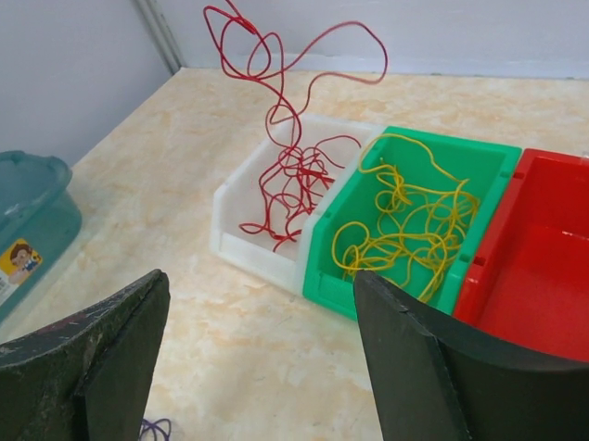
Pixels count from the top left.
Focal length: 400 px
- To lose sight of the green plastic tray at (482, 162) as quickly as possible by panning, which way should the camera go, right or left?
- Left
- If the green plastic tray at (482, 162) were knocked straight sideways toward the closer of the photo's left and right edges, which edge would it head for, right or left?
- Right
